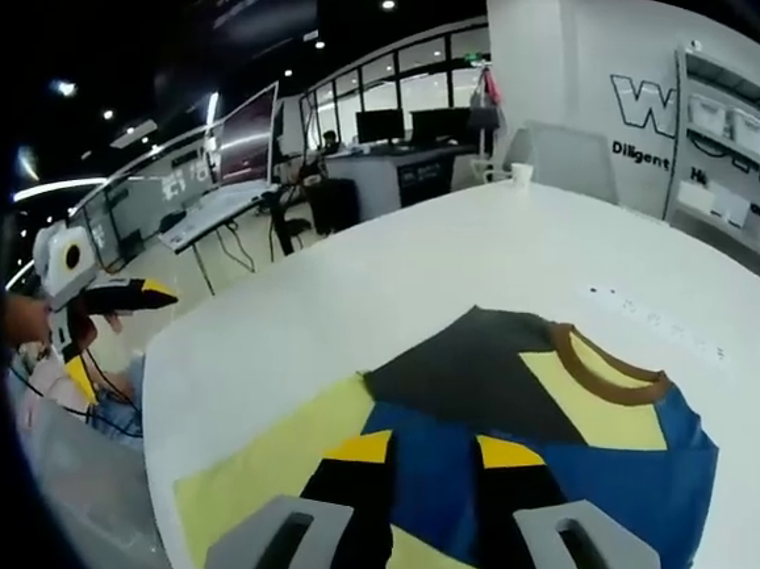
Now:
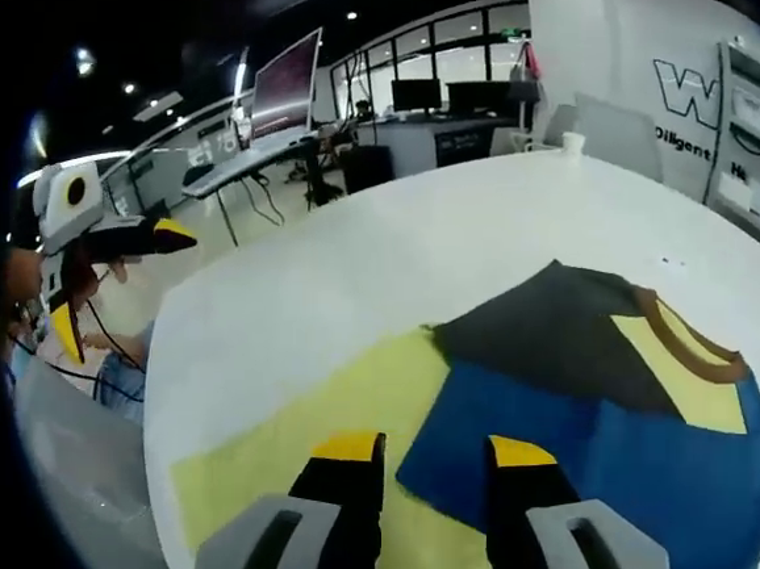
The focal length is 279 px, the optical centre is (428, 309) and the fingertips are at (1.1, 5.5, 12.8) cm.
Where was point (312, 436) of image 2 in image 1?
[275, 464]
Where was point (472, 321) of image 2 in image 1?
[395, 368]
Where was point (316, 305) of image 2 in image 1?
[278, 354]
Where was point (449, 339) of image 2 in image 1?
[375, 385]
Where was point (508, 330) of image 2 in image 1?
[423, 374]
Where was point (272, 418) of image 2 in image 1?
[243, 450]
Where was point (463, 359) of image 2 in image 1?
[387, 401]
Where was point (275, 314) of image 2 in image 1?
[247, 361]
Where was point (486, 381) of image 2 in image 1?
[401, 417]
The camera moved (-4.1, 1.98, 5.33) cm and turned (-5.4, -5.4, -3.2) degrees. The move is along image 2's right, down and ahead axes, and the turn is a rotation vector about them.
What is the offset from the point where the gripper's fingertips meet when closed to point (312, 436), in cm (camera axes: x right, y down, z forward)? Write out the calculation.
Same point in image 1: (275, 464)
Lens distortion: too large to triangulate
Depth ≈ 14.9 cm
Right of the camera ≈ -7.2 cm
Down from the camera ≈ 7.9 cm
Offset = (right, down, depth) − fingertips = (-7.2, 7.9, 14.9) − (1.1, 5.5, 12.8) = (-8.3, 2.4, 2.1) cm
Between the fingers? no
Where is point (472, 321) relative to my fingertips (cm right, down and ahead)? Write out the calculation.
Same point in image 1: (395, 368)
Lens distortion: small
Without the rotation = (395, 368) rotated by (5.4, 5.4, 3.2) degrees = (419, 340)
Parallax in x = 419 − 472 = -53 px
Pixels from centre = 419 − 428 = -9 px
Depth = (focal length × move right − pixels from centre × move ahead) / parallax = (279 × (-4.1) − (-9) × 5.33) / (-53) = (-1143.9 − (-47.97)) / (-53) = -1095.93 / (-53) = 20.7 cm
Right of the camera = (x − centre x) × depth / focal length = (472 − 428) × 20.7 / 279 = 3.3 cm
Down from the camera = (y − centre y) × depth / focal length = (321 − 309) × 20.7 / 279 = 0.9 cm
Offset = (right, down, depth) − fingertips = (3.3, 0.9, 20.7) − (1.1, 5.5, 12.8) = (2.2, -4.6, 7.9) cm
Between the fingers? no
